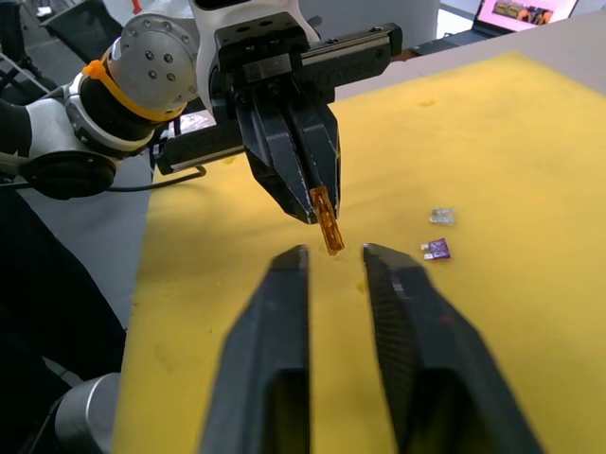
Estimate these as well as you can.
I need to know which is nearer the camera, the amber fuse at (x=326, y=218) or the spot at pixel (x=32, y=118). It looks like the amber fuse at (x=326, y=218) is nearer.
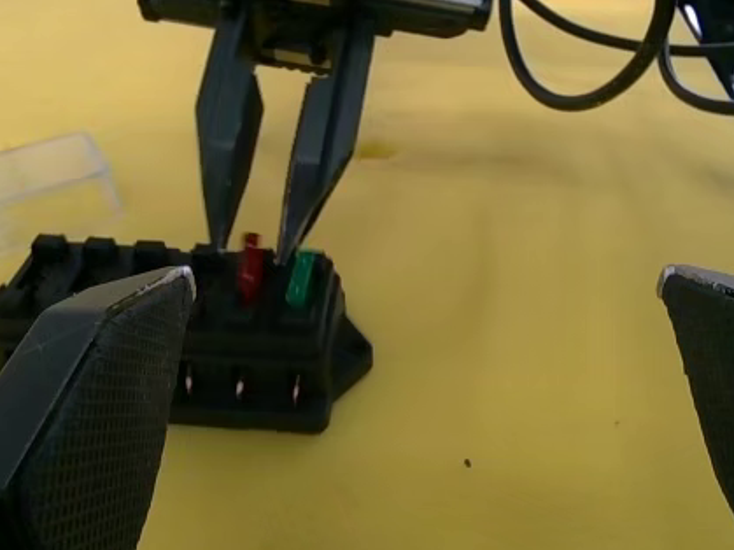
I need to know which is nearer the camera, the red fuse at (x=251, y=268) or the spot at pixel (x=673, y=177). It looks like the red fuse at (x=251, y=268) is nearer.
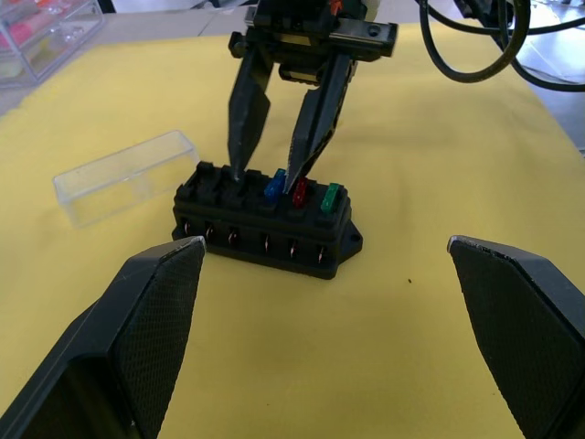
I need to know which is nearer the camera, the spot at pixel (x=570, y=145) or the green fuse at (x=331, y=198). It looks like the green fuse at (x=331, y=198) is nearer.
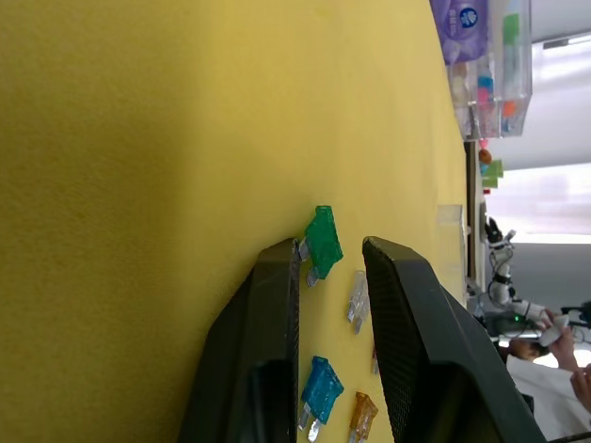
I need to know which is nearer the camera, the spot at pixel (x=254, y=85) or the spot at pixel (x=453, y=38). It looks like the spot at pixel (x=254, y=85) is nearer.
